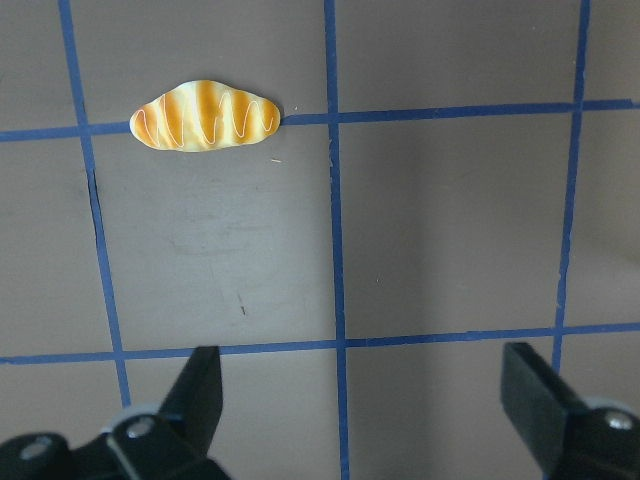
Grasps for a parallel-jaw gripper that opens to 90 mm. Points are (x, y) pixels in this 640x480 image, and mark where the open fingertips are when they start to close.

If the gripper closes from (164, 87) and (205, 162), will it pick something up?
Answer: Yes

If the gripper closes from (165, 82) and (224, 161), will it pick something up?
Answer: Yes

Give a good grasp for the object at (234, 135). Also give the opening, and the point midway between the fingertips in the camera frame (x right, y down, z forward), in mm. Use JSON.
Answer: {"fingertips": [[202, 70], [210, 161]], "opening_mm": 84, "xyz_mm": [-110, -118, 440]}

